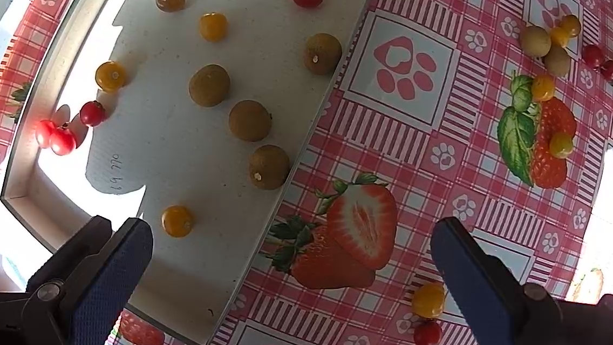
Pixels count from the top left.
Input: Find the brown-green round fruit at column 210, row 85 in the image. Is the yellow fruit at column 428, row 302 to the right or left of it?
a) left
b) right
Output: b
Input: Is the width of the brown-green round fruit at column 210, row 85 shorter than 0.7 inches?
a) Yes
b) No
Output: b
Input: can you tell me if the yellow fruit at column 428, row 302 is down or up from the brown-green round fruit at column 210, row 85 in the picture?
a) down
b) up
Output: a
